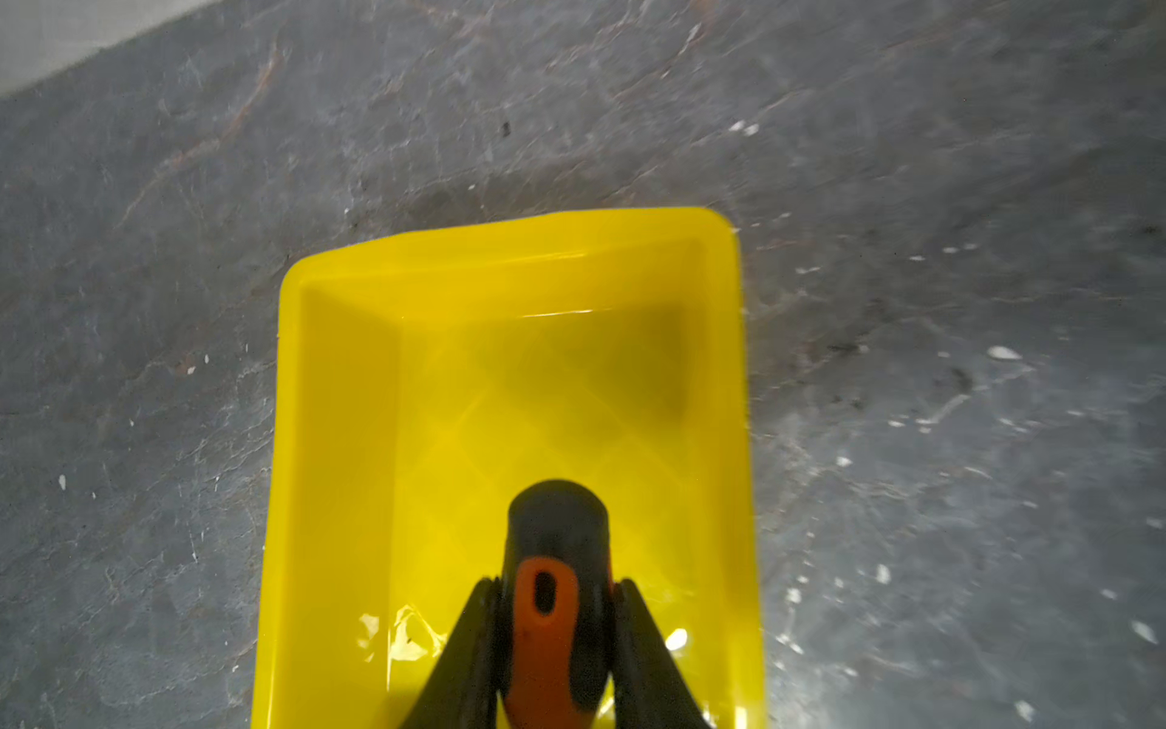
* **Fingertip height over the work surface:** 11.8 centimeters
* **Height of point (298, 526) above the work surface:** 7.2 centimeters
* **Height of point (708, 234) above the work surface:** 7.7 centimeters
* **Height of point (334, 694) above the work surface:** 4.7 centimeters
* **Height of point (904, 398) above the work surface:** 0.0 centimeters
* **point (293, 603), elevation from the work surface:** 7.1 centimeters
